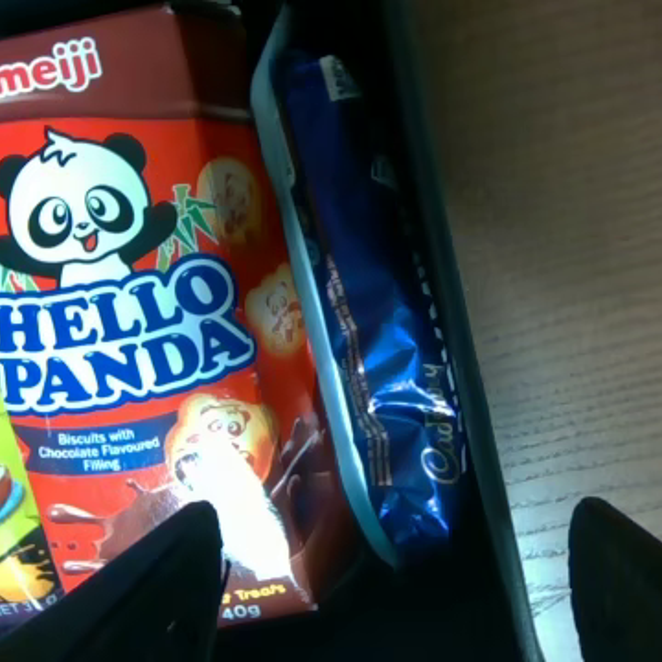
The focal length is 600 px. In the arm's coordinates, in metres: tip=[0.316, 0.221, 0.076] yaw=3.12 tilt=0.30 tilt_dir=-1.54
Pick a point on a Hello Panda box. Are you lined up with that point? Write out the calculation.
Hello Panda box: pixel (89, 129)
Where the gripper would land: (393, 434)
Gap right in the picture ≈ -0.064 m
Gap up in the picture ≈ 0.072 m
Picture right, in the arm's axes = (cos(yaw), sin(yaw)) = (cos(3.12), sin(3.12)) = (-1.000, 0.022)
Picture up, in the arm's axes = (-sin(yaw), cos(yaw)) = (-0.022, -1.000)
Move = gap right × picture right + gap up × picture up = -0.064 × (-1.000, 0.022) + 0.072 × (-0.022, -1.000) = (0.062, -0.073) m
Goal = tip + move = (0.316, 0.221) + (0.062, -0.073) = (0.378, 0.148) m
Distance to move = √(0.062² + (-0.073)²) = 0.096 m
Lined up (within 0.02 m)? 0.096 ≥ 0.02, so no
